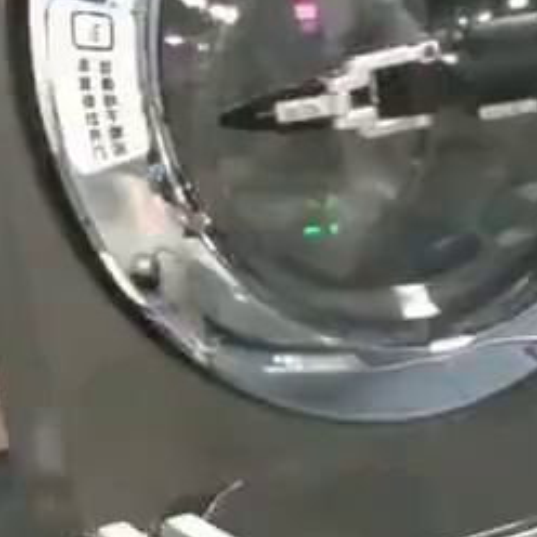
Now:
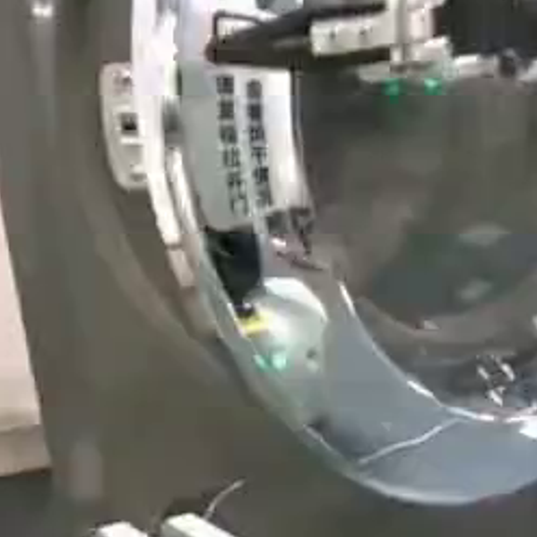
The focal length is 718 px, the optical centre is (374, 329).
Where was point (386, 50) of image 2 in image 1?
moved
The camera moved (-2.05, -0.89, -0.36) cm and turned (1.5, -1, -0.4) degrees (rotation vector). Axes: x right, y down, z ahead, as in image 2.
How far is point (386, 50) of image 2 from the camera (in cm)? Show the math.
Same point in image 1: it moved, so can't triangulate
Depth ≈ 27.3 cm
